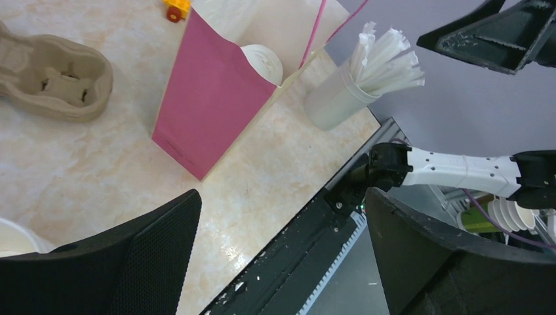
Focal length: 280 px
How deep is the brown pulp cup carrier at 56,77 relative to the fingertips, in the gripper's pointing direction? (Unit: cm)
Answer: 25.3
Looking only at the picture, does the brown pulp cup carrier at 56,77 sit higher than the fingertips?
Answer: Yes
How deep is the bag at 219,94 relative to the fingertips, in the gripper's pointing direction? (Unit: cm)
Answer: 16.9
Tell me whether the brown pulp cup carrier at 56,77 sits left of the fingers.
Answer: Yes
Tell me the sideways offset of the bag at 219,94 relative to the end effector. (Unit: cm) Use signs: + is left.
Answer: 6.9
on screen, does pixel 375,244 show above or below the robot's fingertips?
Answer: Below
